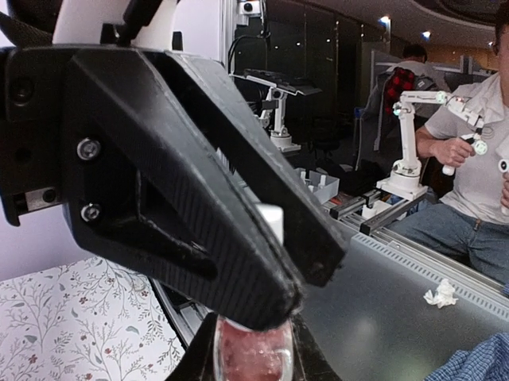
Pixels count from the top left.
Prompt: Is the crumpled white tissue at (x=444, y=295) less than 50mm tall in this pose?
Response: Yes

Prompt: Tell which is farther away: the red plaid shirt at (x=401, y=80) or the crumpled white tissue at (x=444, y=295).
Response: The red plaid shirt

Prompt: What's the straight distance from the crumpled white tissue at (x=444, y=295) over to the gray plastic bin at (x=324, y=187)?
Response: 499mm

